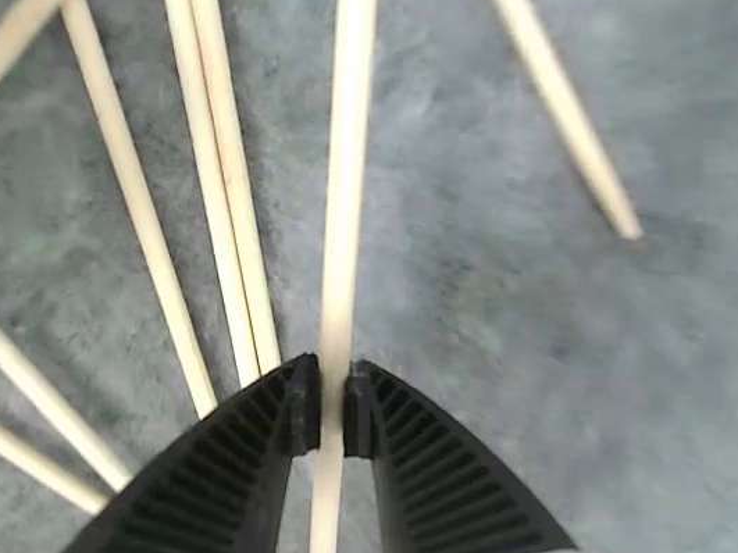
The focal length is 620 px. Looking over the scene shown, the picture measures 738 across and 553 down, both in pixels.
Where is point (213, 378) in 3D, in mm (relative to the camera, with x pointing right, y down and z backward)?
(-45, 30, -184)

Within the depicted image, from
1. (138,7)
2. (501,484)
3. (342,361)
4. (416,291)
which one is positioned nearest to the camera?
(501,484)

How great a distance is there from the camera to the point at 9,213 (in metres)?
0.163

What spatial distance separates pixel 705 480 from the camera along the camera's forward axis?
8.53 inches

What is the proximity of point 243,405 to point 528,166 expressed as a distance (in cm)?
11.3

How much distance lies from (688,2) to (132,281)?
0.574ft

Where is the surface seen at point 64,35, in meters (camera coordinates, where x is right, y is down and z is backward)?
(-0.074, -0.058, -0.154)

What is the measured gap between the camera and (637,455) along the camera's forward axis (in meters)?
0.214

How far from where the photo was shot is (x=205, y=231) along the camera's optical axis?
0.567 ft

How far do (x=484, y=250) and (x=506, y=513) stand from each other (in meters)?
0.108

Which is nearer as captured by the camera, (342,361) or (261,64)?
(342,361)

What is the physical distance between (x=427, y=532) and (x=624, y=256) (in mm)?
137

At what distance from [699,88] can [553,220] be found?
5.7 centimetres

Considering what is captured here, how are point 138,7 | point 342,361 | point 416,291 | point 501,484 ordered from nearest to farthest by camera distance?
1. point 501,484
2. point 342,361
3. point 138,7
4. point 416,291

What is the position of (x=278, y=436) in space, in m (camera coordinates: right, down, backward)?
(-0.016, 0.028, -0.110)

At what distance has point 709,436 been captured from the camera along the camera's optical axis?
21.4 centimetres

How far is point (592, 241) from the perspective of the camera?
0.193 meters

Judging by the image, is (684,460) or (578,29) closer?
(578,29)

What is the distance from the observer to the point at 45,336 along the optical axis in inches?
6.73

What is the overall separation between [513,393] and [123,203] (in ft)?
0.430

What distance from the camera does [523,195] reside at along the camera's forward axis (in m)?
0.186

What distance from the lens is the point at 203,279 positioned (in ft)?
0.578

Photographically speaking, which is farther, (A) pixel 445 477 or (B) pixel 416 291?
(B) pixel 416 291
